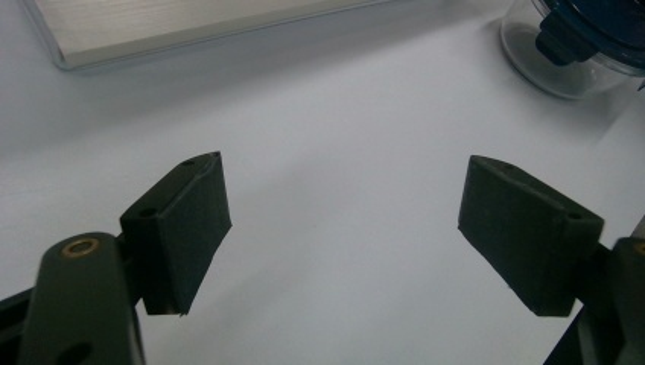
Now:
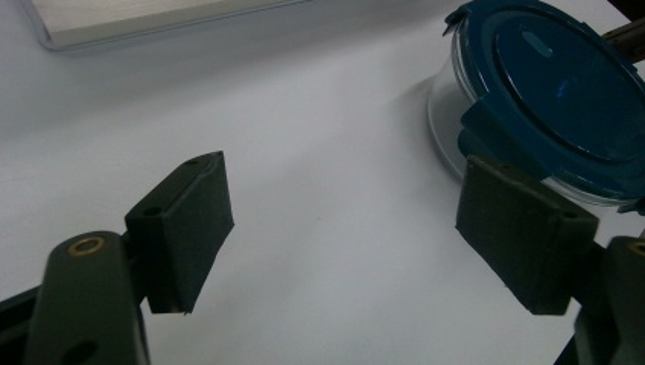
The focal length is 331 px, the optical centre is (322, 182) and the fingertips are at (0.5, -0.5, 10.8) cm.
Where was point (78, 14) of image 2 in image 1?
[90, 36]
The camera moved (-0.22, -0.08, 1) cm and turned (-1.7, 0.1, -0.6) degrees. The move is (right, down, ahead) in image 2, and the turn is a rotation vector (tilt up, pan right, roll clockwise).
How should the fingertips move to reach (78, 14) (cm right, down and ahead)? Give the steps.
Match in image 1: (90, 36)
Lens distortion: small, but there's too little parallax to triangulate reliably
Estimated depth ≈ 17.7 cm
Right of the camera ≈ -13.2 cm
Down from the camera ≈ -9.1 cm
Offset = (right, down, depth) - fingertips = (-13.2, -9.1, 17.7) - (0.5, -0.5, 10.8) = (-13.7, -8.6, 6.9) cm
Between the fingers? no
